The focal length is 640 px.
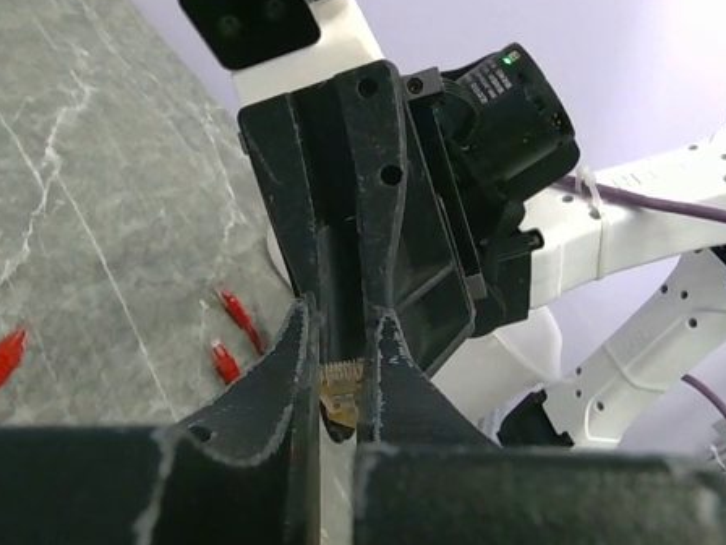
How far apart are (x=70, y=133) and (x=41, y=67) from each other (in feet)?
0.291

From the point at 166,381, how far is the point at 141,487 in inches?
17.06

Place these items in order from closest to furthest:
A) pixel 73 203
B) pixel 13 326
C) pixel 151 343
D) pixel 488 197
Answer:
pixel 488 197
pixel 13 326
pixel 151 343
pixel 73 203

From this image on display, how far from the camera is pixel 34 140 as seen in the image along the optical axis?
1.655 ft

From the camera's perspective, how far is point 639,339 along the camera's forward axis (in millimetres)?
494

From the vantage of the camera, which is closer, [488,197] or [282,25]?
[282,25]

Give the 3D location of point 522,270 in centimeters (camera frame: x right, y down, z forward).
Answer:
(8.8, -0.2, 34.7)

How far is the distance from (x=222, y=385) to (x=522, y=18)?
0.567 m

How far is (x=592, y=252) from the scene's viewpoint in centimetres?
37.1

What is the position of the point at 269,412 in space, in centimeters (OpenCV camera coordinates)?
(-1.2, 1.9, 8.5)

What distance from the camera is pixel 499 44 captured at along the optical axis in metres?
0.772

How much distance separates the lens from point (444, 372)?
1.964 feet

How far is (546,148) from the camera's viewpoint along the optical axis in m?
0.300

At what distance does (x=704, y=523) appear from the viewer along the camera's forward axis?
32mm

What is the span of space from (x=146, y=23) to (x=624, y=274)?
0.713m

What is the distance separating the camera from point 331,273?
0.195 meters

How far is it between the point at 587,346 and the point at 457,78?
2.050ft

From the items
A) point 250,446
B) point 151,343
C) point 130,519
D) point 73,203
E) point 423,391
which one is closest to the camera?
point 130,519

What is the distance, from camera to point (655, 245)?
38.3cm

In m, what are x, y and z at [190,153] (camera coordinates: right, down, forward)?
(-0.188, -0.130, 0.691)

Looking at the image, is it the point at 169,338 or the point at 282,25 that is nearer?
the point at 282,25

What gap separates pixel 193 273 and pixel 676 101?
59.2 centimetres

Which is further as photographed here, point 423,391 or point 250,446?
point 423,391
